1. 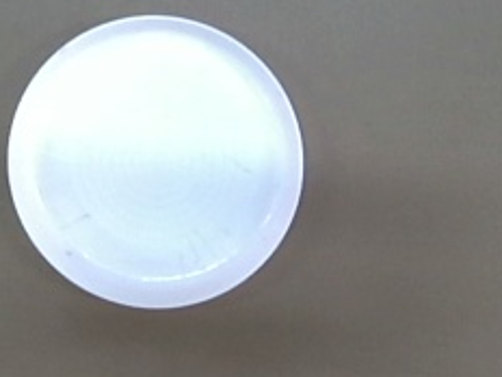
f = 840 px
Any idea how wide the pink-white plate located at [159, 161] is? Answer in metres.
0.187 m.
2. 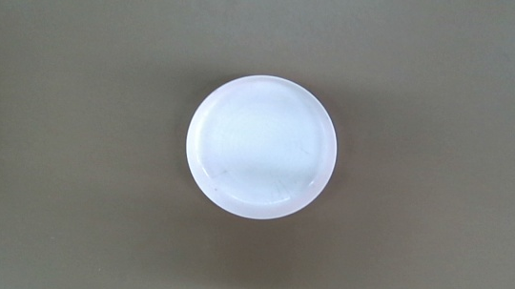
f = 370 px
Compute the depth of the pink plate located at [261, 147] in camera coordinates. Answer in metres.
0.469 m.
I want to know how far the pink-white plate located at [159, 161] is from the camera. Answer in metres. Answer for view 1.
0.540 m.
